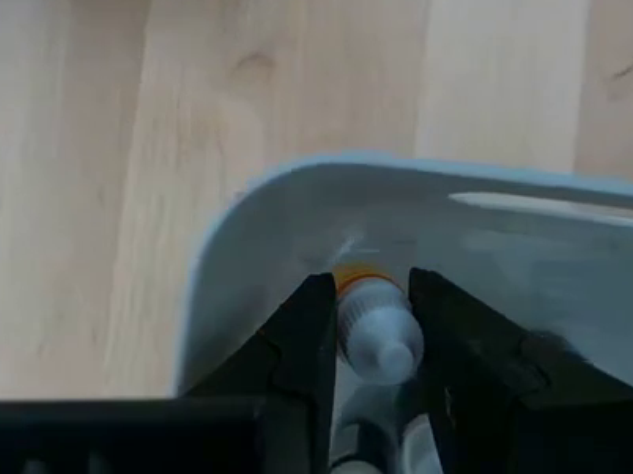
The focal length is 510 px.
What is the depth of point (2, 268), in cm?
17.2
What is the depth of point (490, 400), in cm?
6.4
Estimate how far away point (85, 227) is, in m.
0.17
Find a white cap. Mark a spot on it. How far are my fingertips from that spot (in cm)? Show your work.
Where the fingertips would meet: pixel (367, 285), depth ≈ 11.0 cm
White cap: pixel (372, 328), depth ≈ 8.9 cm
Forward = object depth - fingertip depth = 8.9 - 11.0 = -2.1 cm
Right of the fingertips ≈ -0.1 cm
Down from the fingertips ≈ 0.4 cm
Total distance = √(forward² + right² + down²) = √((-2.1)² + (-0.1)² + 0.4²) = 2.1 cm
